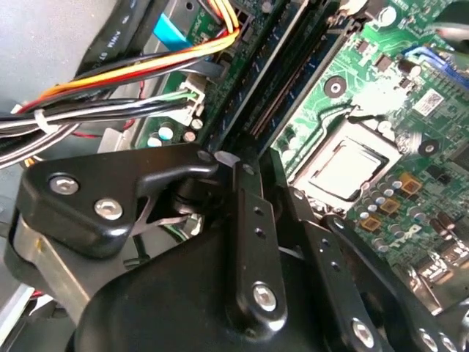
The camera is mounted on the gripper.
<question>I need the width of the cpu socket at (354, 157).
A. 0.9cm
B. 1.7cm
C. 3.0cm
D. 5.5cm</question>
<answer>D</answer>
